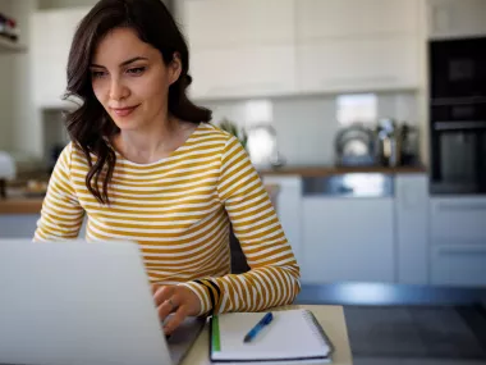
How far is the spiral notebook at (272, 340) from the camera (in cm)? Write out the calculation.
Edge pixels: (209, 342), (328, 337)
Real span parallel to the image plane ≈ 15.4 cm
Apparent span = sqrt((328 - 209)^2 + (342 - 337)^2) = 119 px
Focal length ≈ 610 px
Depth = focal length * real span / apparent span = 610 * 15.4 / 119 = 78.9 cm
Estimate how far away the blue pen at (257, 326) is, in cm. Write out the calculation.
Edge pixels: (244, 342), (272, 313)
Real span parallel to the image plane ≈ 5.5 cm
Apparent span = sqrt((272 - 244)^2 + (342 - 313)^2) = 40 px
Depth = focal length * real span / apparent span = 610 * 5.5 / 40 = 83.9 cm
